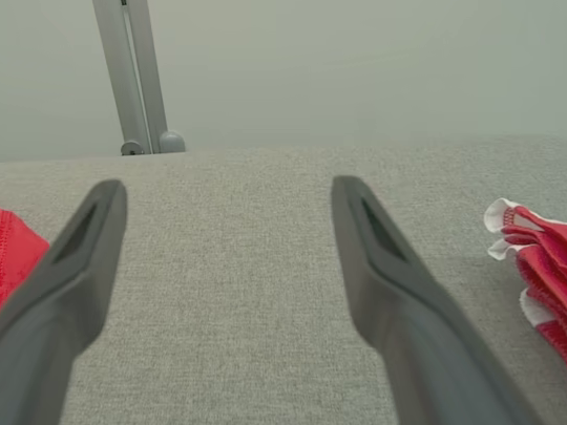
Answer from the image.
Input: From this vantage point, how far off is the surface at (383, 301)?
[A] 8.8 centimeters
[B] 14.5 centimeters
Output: [A]
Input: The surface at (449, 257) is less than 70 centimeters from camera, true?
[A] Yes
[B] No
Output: [A]
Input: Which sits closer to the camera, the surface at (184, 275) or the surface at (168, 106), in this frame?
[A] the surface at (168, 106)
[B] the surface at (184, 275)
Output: [B]
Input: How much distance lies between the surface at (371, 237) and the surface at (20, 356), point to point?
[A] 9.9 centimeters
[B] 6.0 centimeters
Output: [B]
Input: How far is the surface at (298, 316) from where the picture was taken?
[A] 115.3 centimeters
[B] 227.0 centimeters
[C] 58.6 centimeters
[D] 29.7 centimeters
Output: [D]
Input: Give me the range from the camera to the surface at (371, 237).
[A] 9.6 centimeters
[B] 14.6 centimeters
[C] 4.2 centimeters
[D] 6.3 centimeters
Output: [A]
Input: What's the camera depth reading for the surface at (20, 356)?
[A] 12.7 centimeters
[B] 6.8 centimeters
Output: [B]
